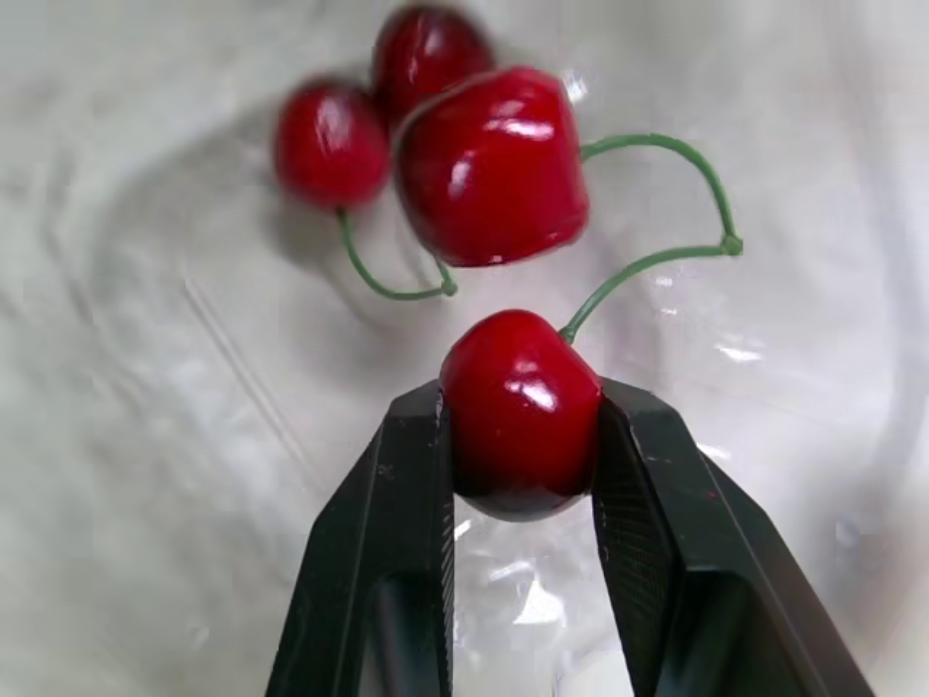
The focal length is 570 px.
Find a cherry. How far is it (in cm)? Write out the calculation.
Pixel: (520, 392)
Edges: (509, 310), (539, 517)
Size in the image = sqrt((539 - 509)**2 + (517 - 310)**2) = 209 px
Physical size ~ 3.3 cm
Distance from the camera = focal length * physical size / size in the image = 570 * 3.3 / 209 = 9.0 cm
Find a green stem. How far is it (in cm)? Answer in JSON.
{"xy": [450, 286], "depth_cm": 15.5}
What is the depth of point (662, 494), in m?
0.065
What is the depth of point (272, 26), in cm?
13.4
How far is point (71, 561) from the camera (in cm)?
14.1
